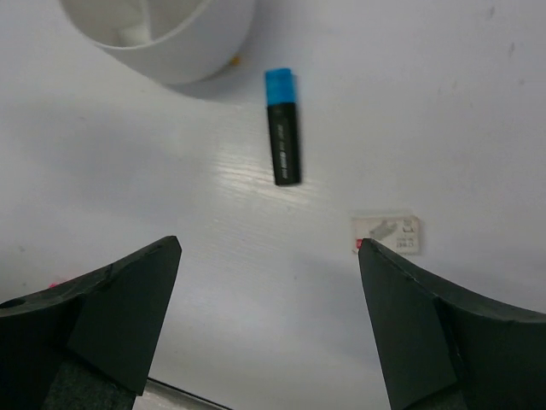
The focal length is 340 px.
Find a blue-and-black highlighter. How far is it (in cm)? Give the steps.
Position in the image: (282, 127)
Endpoints: (279, 69), (287, 185)
Apparent span = √((287 - 279)² + (185 - 69)²) = 116 px
Actual span ≈ 10.6 cm
Distance from the camera = focal length · actual span / apparent span = 340 · 10.6 / 116 = 31.1 cm
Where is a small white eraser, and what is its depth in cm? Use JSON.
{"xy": [386, 233], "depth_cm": 28.7}
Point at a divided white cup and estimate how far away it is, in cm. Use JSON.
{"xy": [171, 43], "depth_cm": 24.4}
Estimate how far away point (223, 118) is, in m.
0.33
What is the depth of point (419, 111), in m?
0.29
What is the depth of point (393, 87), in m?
0.29
